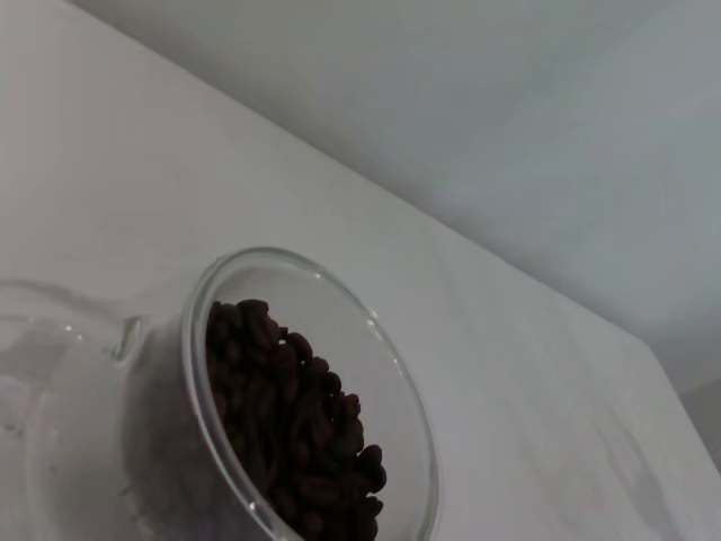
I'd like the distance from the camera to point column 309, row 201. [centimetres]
~38.6 cm
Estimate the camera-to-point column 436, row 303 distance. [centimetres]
~44.3 cm
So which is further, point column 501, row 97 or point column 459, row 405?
point column 501, row 97
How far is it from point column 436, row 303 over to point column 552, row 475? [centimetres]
~13.0 cm
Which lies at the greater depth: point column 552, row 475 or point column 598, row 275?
point column 598, row 275
